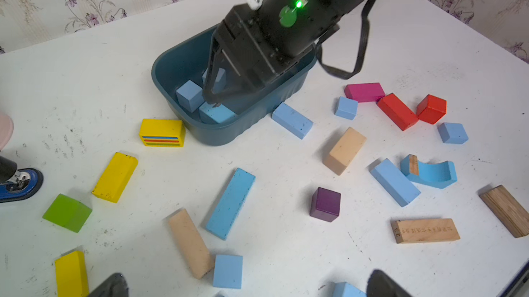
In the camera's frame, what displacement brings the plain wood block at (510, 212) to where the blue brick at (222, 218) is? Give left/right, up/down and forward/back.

37.9 cm to the left, 0.2 cm down, 1.9 cm back

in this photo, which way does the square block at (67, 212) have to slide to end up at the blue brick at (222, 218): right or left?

right

